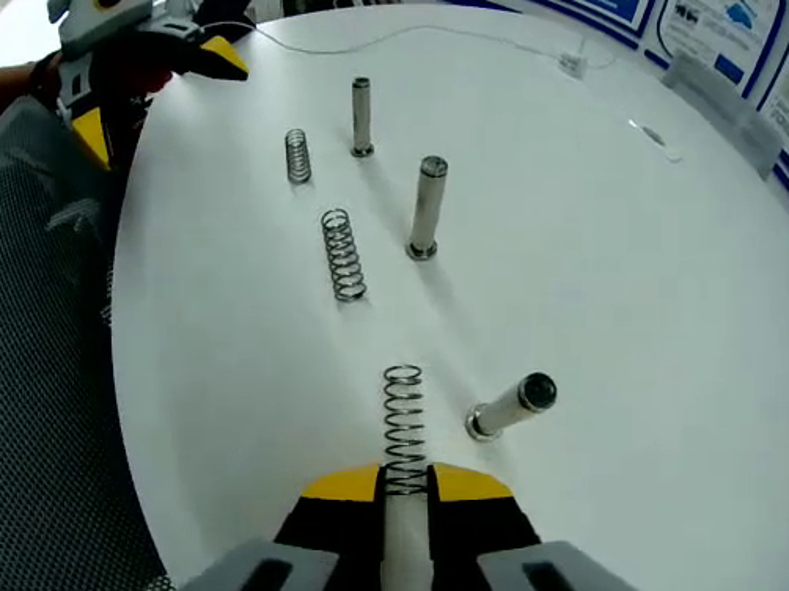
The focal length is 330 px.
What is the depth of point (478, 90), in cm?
29.0
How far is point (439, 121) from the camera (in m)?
0.247
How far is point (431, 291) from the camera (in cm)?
16.6
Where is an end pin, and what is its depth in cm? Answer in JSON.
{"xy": [511, 407], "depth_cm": 9.4}
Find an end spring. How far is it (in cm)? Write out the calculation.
Pixel: (403, 423)
Edge pixels: (384, 430), (423, 430)
Size in pixels = 423 - 384 = 39 px
Real size ≈ 1.7 cm
Distance = focal length × real size / size in pixels = 330 × 1.7 / 39 = 14.4 cm
